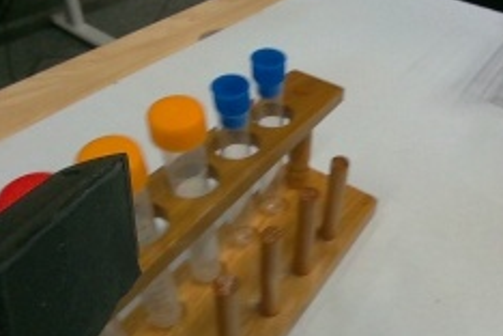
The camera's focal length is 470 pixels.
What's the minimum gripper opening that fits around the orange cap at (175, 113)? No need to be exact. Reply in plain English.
The width of the orange cap at (175, 113) is 2 centimetres.
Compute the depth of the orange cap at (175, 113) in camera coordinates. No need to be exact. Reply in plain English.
The orange cap at (175, 113) lies at roughly 17 centimetres from the camera.
